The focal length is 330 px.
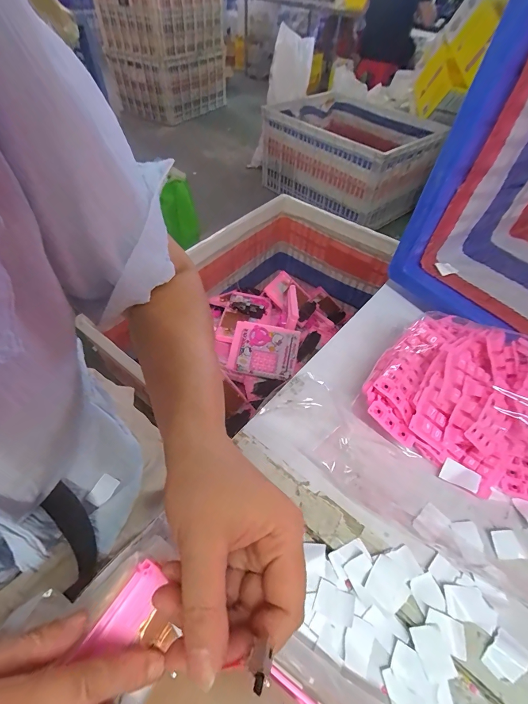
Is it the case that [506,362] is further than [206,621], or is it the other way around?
[506,362]

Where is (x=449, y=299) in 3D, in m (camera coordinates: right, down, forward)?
(0.230, -0.065, 0.409)

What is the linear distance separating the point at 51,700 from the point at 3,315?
19.1 centimetres

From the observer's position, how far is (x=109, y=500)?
13.57 inches

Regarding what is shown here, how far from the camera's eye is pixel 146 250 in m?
0.270

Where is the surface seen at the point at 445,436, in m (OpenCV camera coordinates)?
(0.160, 0.074, 0.289)

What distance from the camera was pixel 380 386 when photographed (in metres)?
0.299

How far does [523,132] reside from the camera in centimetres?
36.1

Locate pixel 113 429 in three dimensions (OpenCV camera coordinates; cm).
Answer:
(-16.7, 8.6, 36.6)

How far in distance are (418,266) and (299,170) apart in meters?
1.701

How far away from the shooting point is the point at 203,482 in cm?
18.0

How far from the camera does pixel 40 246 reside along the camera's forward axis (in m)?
0.200

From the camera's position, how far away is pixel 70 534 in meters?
0.283

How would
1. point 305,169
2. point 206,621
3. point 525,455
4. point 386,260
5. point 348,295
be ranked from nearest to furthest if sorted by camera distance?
1. point 206,621
2. point 525,455
3. point 386,260
4. point 348,295
5. point 305,169

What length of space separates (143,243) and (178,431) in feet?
0.510

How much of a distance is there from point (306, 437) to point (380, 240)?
34.82 inches

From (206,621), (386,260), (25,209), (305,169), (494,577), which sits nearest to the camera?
(206,621)

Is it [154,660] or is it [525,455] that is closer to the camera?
[154,660]

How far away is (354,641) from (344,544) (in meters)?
0.058

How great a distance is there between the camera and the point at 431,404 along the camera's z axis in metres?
0.290

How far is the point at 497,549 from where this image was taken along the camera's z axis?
26.5 centimetres

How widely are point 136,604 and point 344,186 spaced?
1.871 meters

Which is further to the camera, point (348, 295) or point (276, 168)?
point (276, 168)
